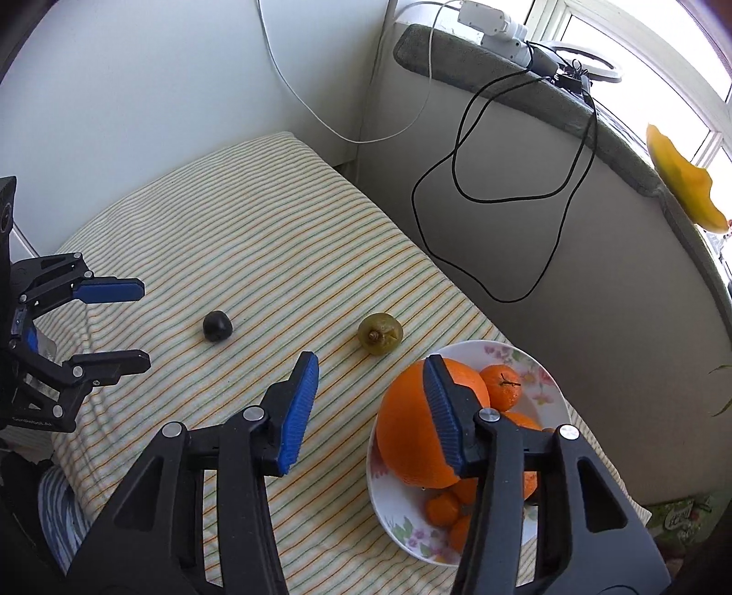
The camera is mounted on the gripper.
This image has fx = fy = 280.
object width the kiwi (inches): 1.2
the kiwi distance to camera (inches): 7.8
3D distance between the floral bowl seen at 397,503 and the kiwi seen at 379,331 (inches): 4.8
